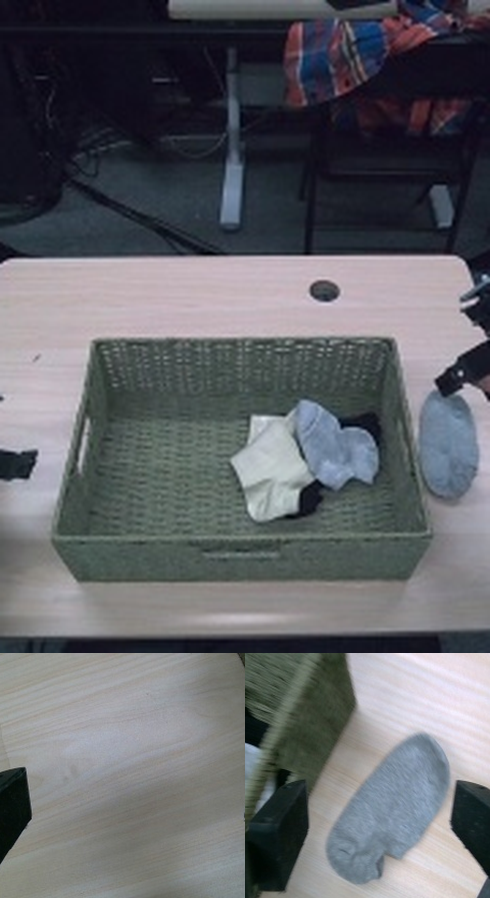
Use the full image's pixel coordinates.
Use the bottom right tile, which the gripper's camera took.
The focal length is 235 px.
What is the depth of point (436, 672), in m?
0.237
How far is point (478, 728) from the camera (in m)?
0.232
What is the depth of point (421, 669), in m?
0.238
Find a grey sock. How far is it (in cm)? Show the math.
Pixel: (392, 807)
Endpoints: (340, 874), (441, 750)
Size in pixels = sqrt((441 - 340)**2 + (874 - 750)**2) = 160 px
Physical size ~ 15.7 cm
Distance = focal length * physical size / size in pixels = 235 * 15.7 / 160 = 23.1 cm
